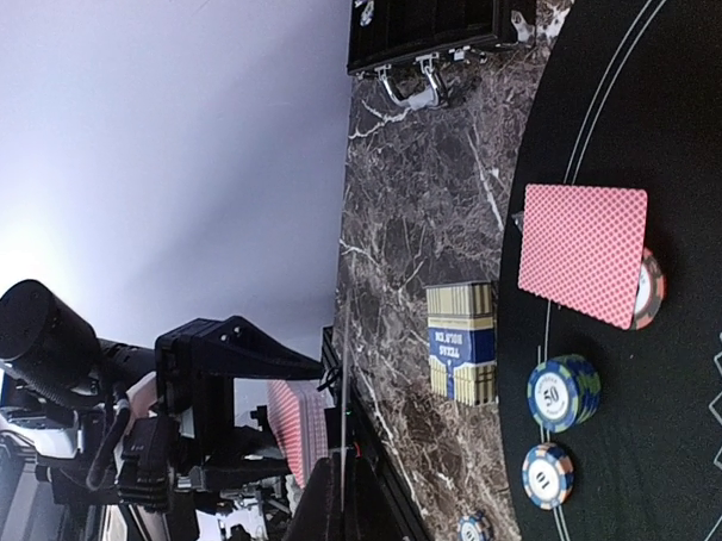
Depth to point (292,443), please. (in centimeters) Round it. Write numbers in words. Twenty-three centimetres.
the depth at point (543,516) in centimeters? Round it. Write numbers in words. Twenty-two centimetres.
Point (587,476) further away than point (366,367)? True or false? False.
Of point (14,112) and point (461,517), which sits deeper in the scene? Point (14,112).
